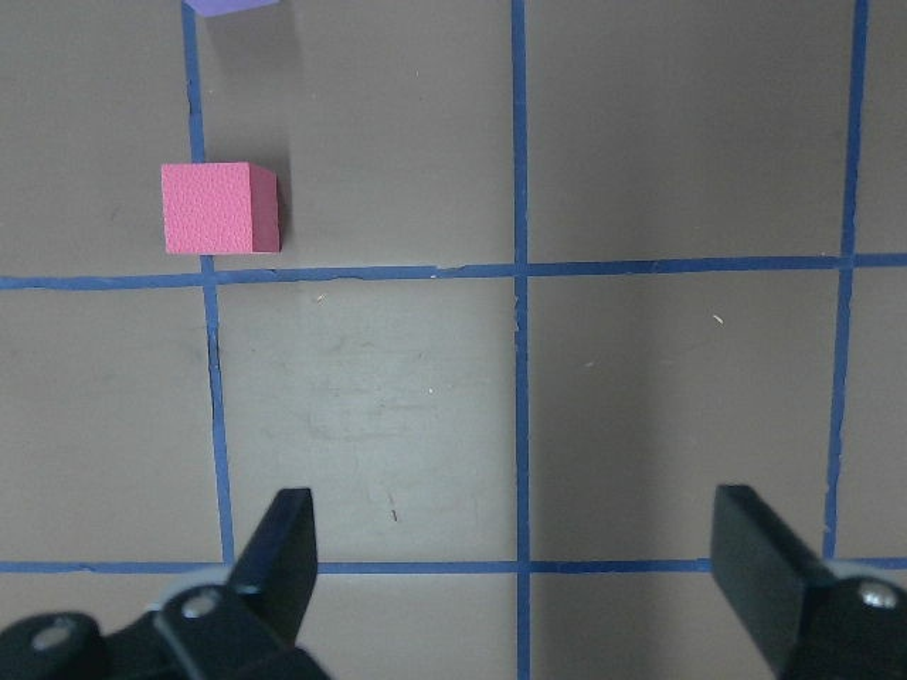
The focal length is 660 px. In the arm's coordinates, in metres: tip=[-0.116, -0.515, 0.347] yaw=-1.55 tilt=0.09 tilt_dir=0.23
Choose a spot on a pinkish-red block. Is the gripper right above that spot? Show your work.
Pinkish-red block: at (218, 204)
Going straight down, the gripper lands at: (499, 333)
Error right in the picture ~ -0.187 m
Error up in the picture ~ 0.095 m
Picture right, in the arm's axes = (cos(yaw), sin(yaw)) = (cos(-1.55), sin(-1.55)) = (0.021, -1.000)
Picture up, in the arm's axes = (-sin(yaw), cos(yaw)) = (1.000, 0.021)
Move = error right * picture right + error up * picture up = -0.187 * (0.021, -1.000) + 0.095 * (1.000, 0.021) = (0.091, 0.189) m
Goal = tip + move = (-0.116, -0.515) + (0.091, 0.189) = (-0.025, -0.326) m
Distance to move = sqrt(0.091**2 + 0.189**2) = 0.210 m
Lined up (within 0.02 m)? 0.210 >= 0.02, so no
